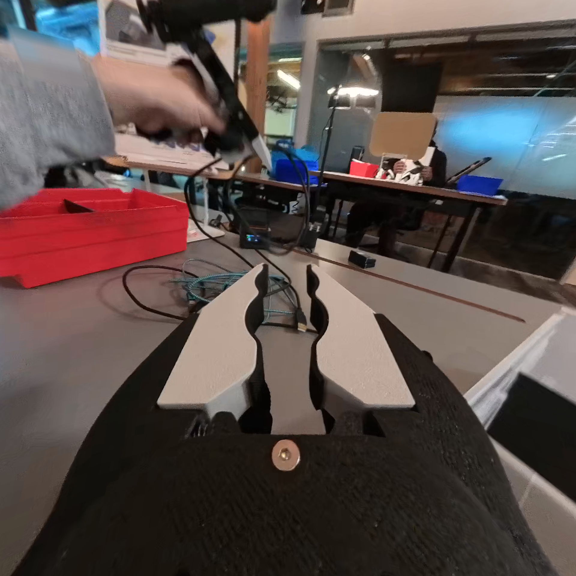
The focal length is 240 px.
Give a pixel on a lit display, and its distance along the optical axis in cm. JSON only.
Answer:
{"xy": [254, 237], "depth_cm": 59.7}

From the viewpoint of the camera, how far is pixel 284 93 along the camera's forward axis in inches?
156.15

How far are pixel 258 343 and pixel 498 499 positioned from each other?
6.6cm

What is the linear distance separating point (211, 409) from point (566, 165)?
167.59 inches

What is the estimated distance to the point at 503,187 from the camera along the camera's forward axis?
116.35 inches

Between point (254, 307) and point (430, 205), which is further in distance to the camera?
point (430, 205)

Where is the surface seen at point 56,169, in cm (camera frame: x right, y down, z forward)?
(-68.6, -35.1, 71.8)

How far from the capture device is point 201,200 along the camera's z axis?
2.234 meters

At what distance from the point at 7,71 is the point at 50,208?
15.73 inches

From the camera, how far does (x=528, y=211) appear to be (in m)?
2.932

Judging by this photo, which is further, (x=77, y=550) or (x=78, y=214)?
(x=78, y=214)

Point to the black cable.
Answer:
(307,199)

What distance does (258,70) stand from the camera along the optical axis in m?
2.552

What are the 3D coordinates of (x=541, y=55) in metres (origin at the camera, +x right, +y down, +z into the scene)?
(2.608, -2.392, 2.485)

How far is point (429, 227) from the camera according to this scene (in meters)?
3.514

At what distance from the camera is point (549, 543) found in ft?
0.541

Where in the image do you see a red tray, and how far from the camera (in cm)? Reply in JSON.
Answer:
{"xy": [93, 224], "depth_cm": 37.1}

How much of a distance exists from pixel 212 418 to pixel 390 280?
54.8 centimetres

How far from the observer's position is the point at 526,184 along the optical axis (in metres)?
2.856

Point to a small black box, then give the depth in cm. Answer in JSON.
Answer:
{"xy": [361, 258], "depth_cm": 59.2}
